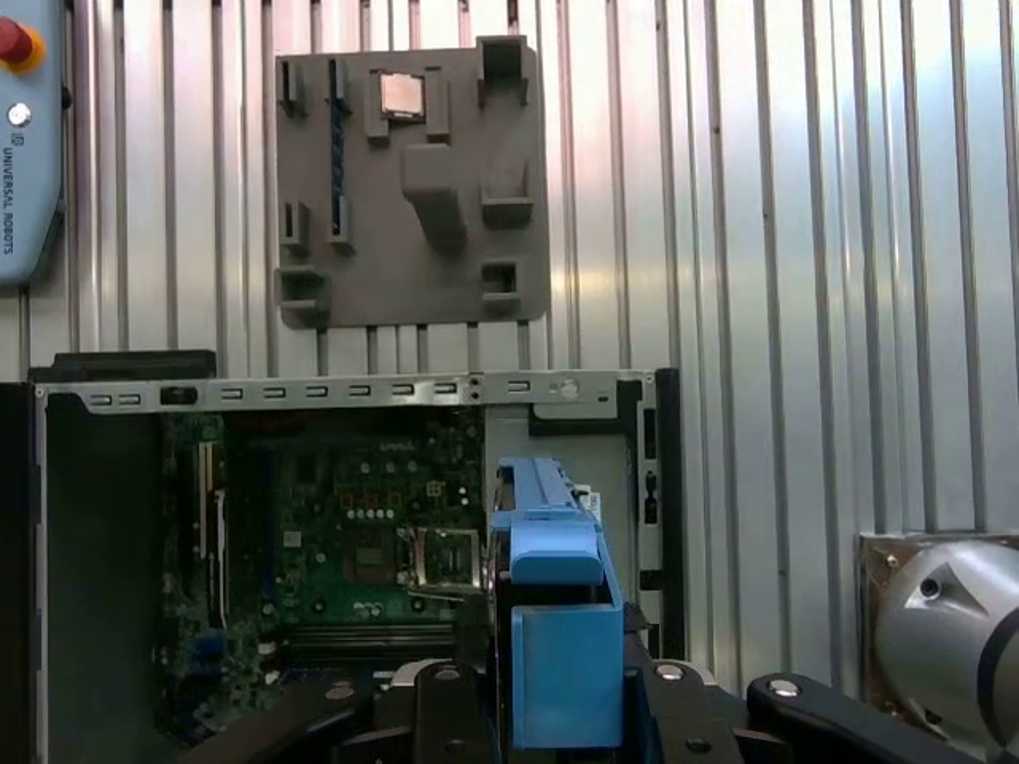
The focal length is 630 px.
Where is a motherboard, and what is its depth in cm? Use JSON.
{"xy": [324, 537], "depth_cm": 47.6}
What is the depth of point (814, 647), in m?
0.495
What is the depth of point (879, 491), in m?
0.498
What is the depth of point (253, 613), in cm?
47.5
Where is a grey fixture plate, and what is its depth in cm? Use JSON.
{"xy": [411, 152], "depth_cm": 35.6}
